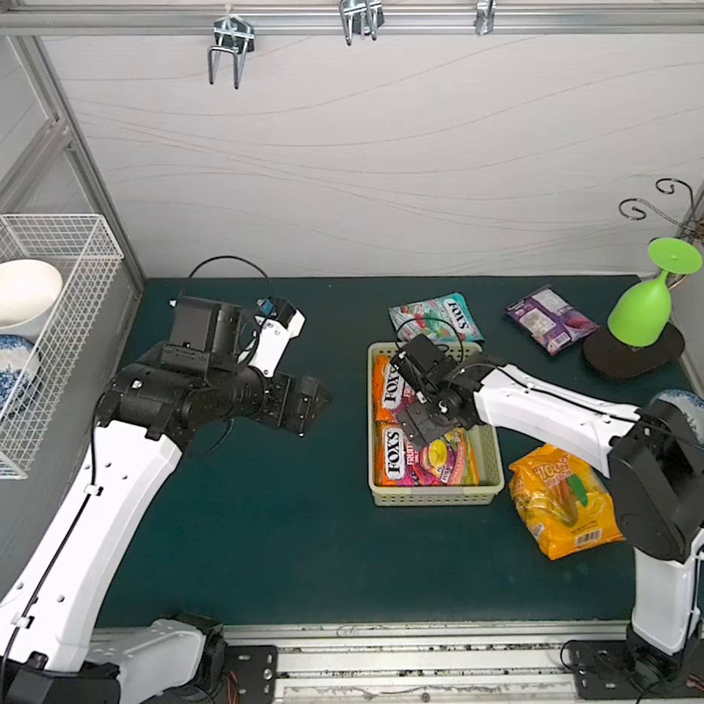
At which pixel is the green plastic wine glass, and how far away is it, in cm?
(640, 315), 87.3 cm
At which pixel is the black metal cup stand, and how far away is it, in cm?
(698, 233), 87.8 cm
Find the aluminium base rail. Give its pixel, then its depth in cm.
(351, 665), 76.6 cm
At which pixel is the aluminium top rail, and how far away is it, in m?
(363, 19), 0.790 m
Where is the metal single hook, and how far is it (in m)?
(484, 21), 0.803 m
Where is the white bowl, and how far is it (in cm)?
(10, 296), 78.0 cm
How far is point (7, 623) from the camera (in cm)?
38.8
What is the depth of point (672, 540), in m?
0.50
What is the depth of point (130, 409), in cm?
48.3
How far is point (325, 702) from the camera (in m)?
0.74
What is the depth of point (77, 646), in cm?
40.3
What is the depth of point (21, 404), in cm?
59.7
